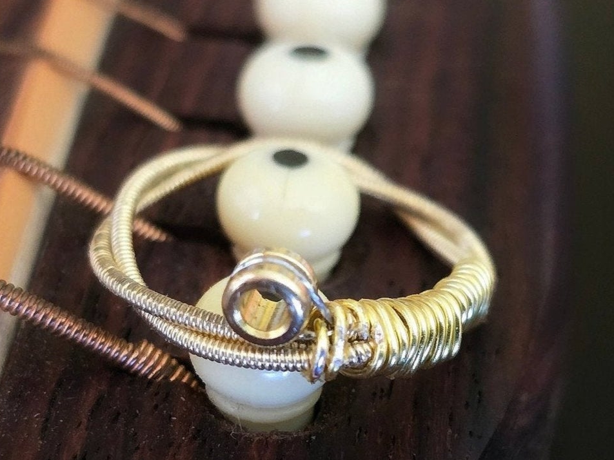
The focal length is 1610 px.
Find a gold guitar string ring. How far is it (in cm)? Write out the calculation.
Position in the image: (319, 319)
Opposite edges: (89, 246), (484, 313)
Size in the image = √((484 − 89)² + (313 − 246)²) = 401 px
Actual size ≈ 2.1 cm
Distance from the camera = focal length × actual size ÷ size in the image = 1610 × 2.1 ÷ 401 = 8.4 cm
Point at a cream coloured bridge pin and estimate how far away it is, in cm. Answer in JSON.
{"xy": [255, 387], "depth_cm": 8.7}
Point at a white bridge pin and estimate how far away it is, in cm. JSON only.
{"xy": [288, 205], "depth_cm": 9.4}
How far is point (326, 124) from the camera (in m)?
0.11
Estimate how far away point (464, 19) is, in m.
0.13
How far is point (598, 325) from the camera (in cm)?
11.4
